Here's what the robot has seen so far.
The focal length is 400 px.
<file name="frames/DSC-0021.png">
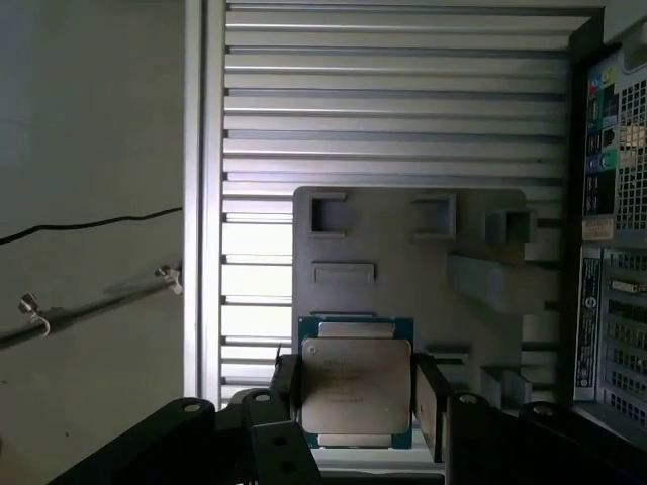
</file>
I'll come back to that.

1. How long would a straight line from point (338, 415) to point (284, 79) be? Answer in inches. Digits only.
12.5
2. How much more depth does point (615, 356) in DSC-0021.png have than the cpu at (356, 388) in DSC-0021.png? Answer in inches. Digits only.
7.3
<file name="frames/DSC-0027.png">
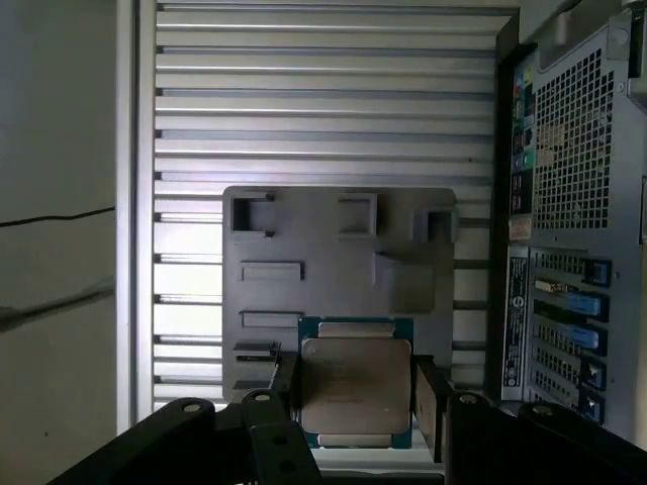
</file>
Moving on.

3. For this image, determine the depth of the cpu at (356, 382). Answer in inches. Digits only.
6.1
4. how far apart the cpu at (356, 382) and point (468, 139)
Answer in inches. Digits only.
11.6
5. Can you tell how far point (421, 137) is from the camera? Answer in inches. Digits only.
14.8
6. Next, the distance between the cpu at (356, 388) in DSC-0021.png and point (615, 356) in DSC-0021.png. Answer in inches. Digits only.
12.0
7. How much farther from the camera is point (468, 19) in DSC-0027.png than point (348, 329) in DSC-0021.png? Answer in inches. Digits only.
8.2
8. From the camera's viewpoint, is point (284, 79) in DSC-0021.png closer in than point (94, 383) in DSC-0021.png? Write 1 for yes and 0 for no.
1
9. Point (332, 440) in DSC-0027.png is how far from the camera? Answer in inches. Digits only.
6.2
